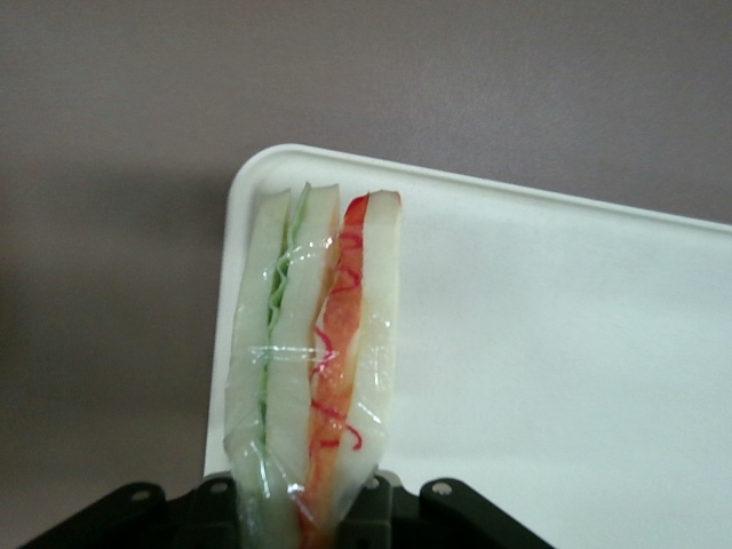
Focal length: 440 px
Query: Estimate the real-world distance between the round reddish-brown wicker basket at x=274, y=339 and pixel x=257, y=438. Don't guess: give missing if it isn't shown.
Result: missing
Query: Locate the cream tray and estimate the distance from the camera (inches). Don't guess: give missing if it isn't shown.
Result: x=549, y=321, 10.1 inches
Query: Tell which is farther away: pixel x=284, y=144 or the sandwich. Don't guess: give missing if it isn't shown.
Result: Pixel x=284, y=144.
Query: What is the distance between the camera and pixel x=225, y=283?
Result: Approx. 9.9 inches.
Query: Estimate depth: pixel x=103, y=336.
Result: Approx. 10.4 inches.
